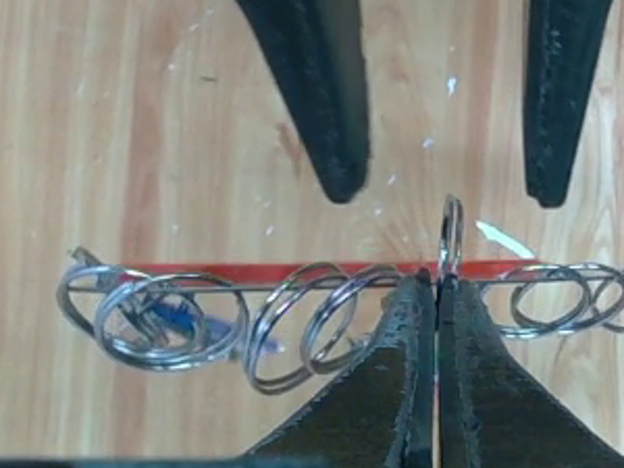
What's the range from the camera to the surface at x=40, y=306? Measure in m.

0.399

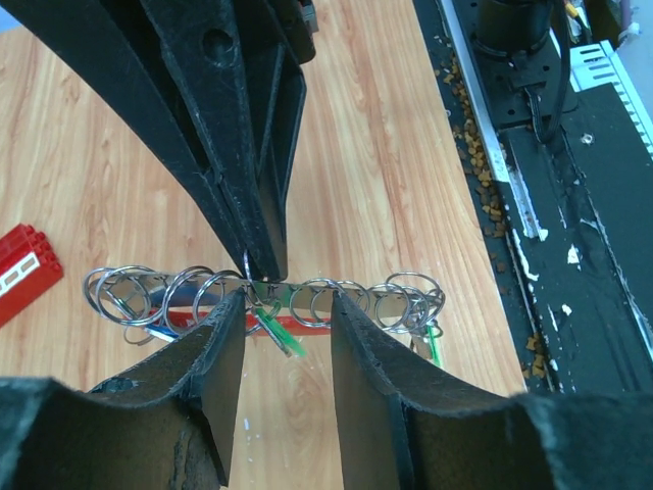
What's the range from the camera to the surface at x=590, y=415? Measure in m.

0.035

